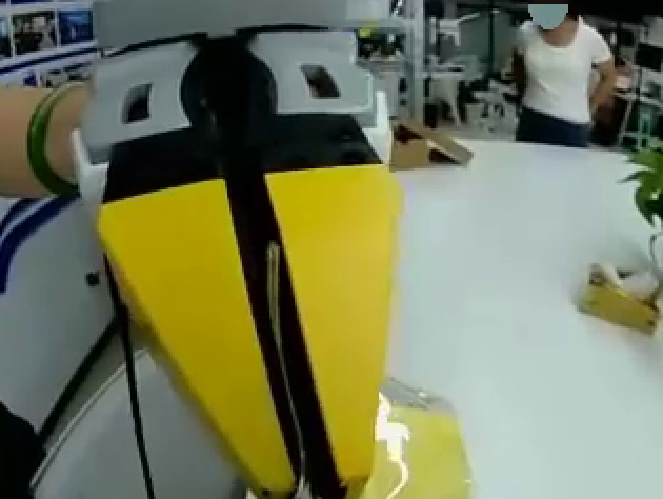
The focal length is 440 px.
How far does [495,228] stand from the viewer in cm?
92.3

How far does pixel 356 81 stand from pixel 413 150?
4.046ft

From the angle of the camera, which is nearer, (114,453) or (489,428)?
(114,453)

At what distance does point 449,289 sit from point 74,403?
1638 millimetres

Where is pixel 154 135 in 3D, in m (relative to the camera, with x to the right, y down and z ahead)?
(-0.038, -0.026, 0.089)

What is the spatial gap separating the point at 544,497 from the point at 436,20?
6134mm

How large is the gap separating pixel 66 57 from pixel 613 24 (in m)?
5.601

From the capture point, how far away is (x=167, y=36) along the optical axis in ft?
0.393

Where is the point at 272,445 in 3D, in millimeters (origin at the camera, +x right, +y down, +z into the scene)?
(-7, 23, 49)

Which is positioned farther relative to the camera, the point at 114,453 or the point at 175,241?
the point at 114,453

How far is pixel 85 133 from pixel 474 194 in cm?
111.4

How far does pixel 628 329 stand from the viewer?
57.7cm

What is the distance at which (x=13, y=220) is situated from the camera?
1.324m

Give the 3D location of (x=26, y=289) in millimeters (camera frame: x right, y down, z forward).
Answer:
(-1141, 84, 1376)

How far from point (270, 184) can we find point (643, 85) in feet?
19.617

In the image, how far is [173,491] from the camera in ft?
1.163

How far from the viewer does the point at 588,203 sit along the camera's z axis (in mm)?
1062

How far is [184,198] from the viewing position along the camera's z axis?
7.4 cm

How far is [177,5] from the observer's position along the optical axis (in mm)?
113

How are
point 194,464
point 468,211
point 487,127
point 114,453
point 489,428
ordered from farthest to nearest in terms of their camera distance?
point 487,127 → point 468,211 → point 489,428 → point 194,464 → point 114,453

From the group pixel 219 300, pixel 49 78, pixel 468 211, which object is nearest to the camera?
pixel 219 300

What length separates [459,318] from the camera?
0.638m

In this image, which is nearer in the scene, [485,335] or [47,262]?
[485,335]
